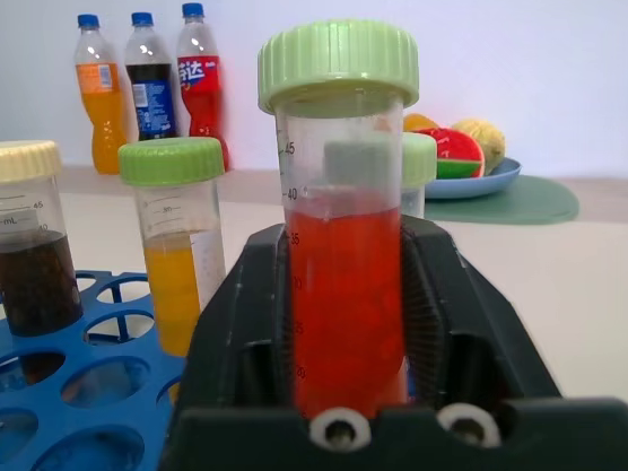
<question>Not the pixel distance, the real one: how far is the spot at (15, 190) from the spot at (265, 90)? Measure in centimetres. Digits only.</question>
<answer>12.6</answer>
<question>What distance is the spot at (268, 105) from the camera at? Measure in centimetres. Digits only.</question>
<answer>8.5</answer>
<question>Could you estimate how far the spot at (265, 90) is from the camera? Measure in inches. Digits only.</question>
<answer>3.2</answer>
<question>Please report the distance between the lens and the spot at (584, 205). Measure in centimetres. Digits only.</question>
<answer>48.1</answer>
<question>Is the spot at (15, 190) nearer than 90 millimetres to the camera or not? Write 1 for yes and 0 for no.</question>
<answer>0</answer>
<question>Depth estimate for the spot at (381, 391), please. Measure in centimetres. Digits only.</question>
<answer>9.3</answer>
